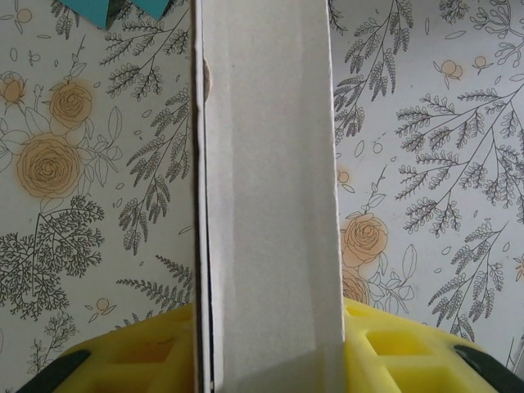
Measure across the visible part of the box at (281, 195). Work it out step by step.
Actual size: about 2.5 cm
Edge pixels: (208, 199), (335, 193)
Apparent size = sqrt((335 - 208)^2 + (199 - 193)^2) = 127 px
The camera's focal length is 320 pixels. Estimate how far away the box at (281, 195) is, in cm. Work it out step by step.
Distance = focal length * actual size / apparent size = 320 * 2.5 / 127 = 6.3 cm
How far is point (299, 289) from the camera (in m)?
0.06
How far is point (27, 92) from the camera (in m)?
0.20
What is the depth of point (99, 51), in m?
0.20
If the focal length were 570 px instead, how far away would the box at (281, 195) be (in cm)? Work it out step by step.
Distance = focal length * actual size / apparent size = 570 * 2.5 / 127 = 11.2 cm
